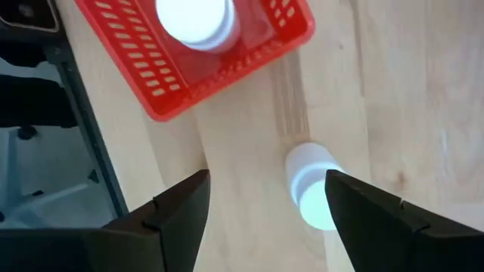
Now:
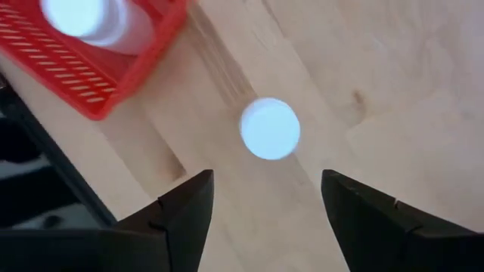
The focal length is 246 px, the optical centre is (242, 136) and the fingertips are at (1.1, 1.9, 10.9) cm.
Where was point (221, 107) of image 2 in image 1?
[272, 137]
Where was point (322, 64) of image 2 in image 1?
[384, 135]
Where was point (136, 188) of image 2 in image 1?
[158, 184]
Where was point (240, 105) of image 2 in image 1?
[291, 143]
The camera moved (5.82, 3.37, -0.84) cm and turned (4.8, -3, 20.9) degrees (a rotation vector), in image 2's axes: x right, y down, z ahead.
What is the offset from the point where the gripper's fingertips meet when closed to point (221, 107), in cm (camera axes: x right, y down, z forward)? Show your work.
Match in image 1: (272, 137)
Lens distortion: small
Without the rotation = (272, 137) rotated by (-4.8, 3, -20.9) degrees = (287, 144)
Parallax in x = 287 − 221 = 66 px
Pixels from centre = 287 − 242 = 45 px
Depth = (focal length × move right − pixels from centre × move ahead) / parallax = (246 × 5.82 − 45 × (-0.84)) / 66 = (1431.72 − (-37.8)) / 66 = 1469.52 / 66 = 22.3 cm
Right of the camera = (x − centre x) × depth / focal length = (221 − 242) × 22.3 / 246 = -1.9 cm
Down from the camera = (y − centre y) × depth / focal length = (107 − 136) × 22.3 / 246 = -2.6 cm
From the fingertips = (right, down, depth) − fingertips = (-1.9, -2.6, 22.3) − (1.1, 1.9, 10.9) = (-3.0, -4.5, 11.4) cm
Would the fingertips close on that exact spot? no
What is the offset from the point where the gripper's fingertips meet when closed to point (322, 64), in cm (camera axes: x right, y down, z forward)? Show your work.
Match in image 1: (384, 135)
Lens distortion: small
Without the rotation = (384, 135) rotated by (-4.8, 3, -20.9) degrees = (394, 101)
Parallax in x = 394 − 322 = 72 px
Pixels from centre = 394 − 242 = 152 px
Depth = (focal length × move right − pixels from centre × move ahead) / parallax = (246 × 5.82 − 152 × (-0.84)) / 72 = (1431.72 − (-127.68)) / 72 = 1559.4 / 72 = 21.7 cm
Right of the camera ≈ 7.2 cm
Down from the camera ≈ -6.4 cm
From the fingertips = (right, down, depth) − fingertips = (7.2, -6.4, 21.7) − (1.1, 1.9, 10.9) = (6.1, -8.3, 10.8) cm
Would the fingertips close on that exact spot? no
